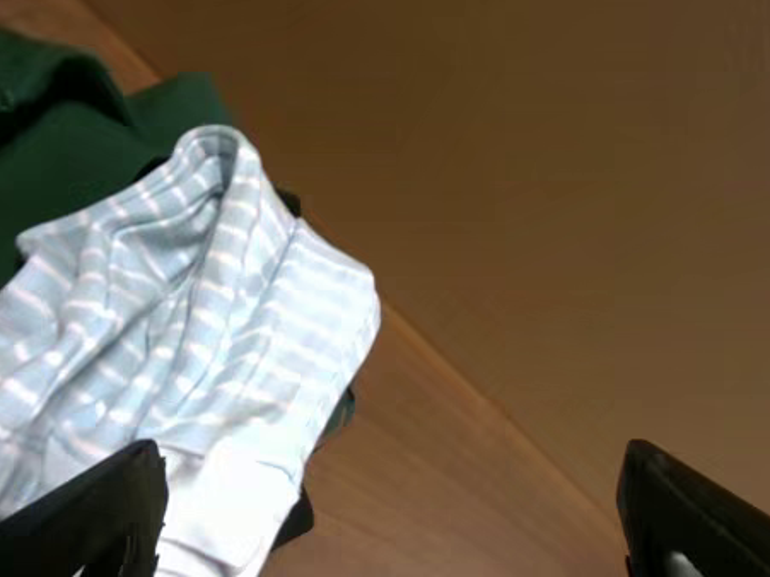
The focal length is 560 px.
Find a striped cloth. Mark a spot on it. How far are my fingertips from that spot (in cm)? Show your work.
Where the fingertips would meet: pixel (392, 467), depth ≈ 9.5 cm
Striped cloth: pixel (175, 330), depth ≈ 17.6 cm
Ahead = object depth - fingertip depth = 17.6 - 9.5 = 8.1 cm
Right of the fingertips ≈ -7.0 cm
Down from the fingertips ≈ -1.5 cm
Straight-line distance = √(ahead² + right² + down²) = √(8.1² + (-7.0)² + (-1.5)²) = 10.8 cm
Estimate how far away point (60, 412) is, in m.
0.149
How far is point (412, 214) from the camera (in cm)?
39.4
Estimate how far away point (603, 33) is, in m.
0.277
